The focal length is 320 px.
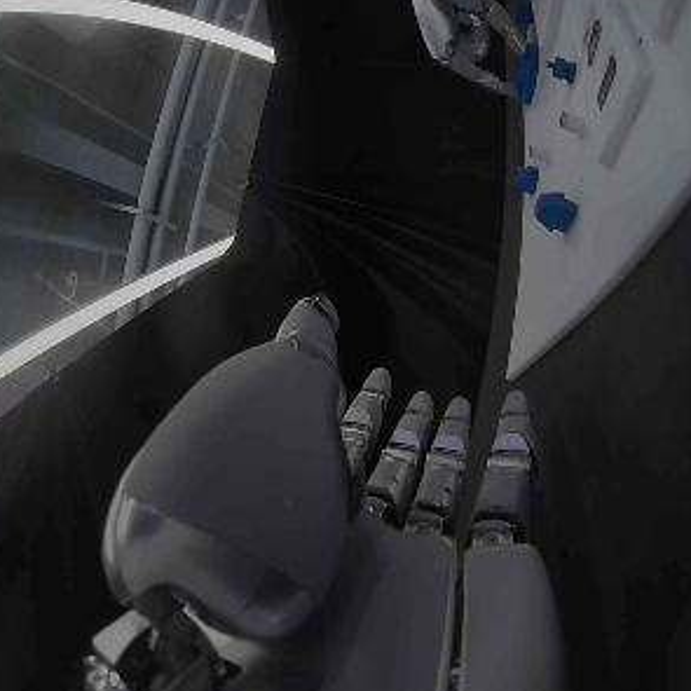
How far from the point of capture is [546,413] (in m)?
0.153

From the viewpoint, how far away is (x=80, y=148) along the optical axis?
1.503m

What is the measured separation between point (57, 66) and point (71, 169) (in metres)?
0.655

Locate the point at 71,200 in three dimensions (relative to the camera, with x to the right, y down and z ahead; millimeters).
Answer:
(-1958, -833, 1664)

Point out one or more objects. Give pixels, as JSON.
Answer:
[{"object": "board", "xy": [671, 59]}]

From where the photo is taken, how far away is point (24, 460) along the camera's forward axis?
48.0 centimetres

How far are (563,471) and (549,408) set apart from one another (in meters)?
0.039

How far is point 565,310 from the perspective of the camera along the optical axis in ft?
0.472

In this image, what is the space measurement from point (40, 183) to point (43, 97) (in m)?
0.496

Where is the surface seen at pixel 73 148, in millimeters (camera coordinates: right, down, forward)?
(-1768, -1044, 1454)

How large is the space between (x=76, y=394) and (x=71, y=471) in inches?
9.99

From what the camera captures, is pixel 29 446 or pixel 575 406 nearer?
pixel 575 406

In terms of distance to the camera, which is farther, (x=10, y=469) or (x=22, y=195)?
(x=22, y=195)

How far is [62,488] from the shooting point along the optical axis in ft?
1.586

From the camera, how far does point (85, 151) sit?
5.068 ft

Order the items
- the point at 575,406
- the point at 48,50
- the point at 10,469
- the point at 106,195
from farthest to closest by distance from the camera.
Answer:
the point at 106,195
the point at 48,50
the point at 10,469
the point at 575,406

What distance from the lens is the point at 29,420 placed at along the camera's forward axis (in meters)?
0.559

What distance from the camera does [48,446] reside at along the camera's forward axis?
0.536 meters
